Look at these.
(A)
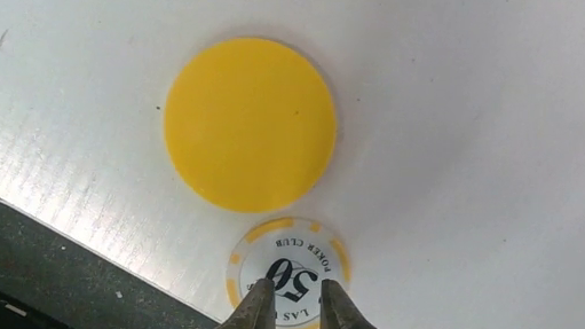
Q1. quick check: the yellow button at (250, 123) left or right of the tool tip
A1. Left

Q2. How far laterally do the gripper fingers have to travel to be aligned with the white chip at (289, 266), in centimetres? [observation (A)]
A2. 0.3cm left

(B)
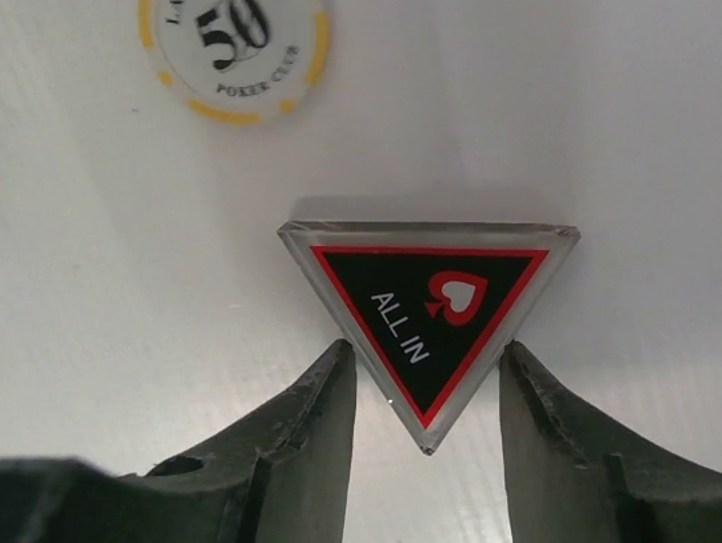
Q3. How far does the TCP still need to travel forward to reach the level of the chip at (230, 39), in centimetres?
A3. 4.3cm

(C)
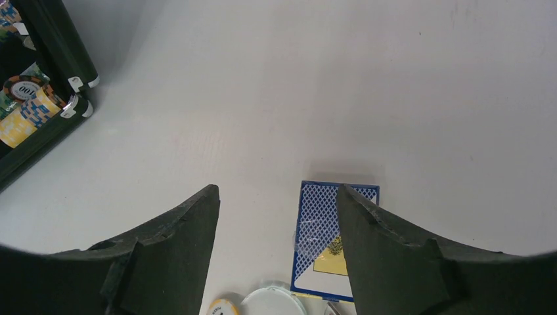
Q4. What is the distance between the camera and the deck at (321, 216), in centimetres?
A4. 23.3cm

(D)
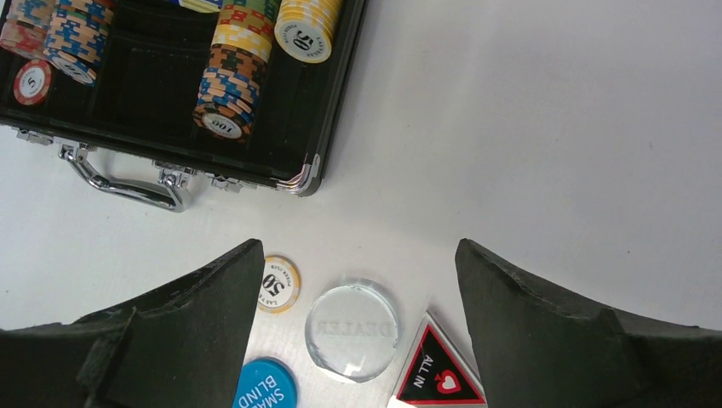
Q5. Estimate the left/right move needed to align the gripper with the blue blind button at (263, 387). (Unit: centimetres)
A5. 6.8cm left

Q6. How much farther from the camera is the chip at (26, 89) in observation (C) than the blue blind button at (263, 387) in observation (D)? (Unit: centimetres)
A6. 8.0cm

